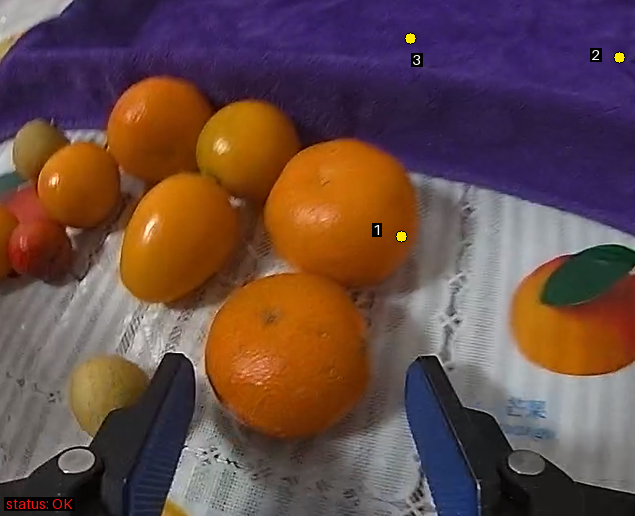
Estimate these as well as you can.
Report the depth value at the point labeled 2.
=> In camera coordinates, the point labeled 2 has a depth of 189 millimetres.
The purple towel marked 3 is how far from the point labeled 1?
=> The point labeled 1 and the purple towel marked 3 sit about 129 millimetres from each other.
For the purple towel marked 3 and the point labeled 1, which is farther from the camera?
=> Seen from the camera, of the purple towel marked 3 and the point labeled 1 the further one is the purple towel marked 3.
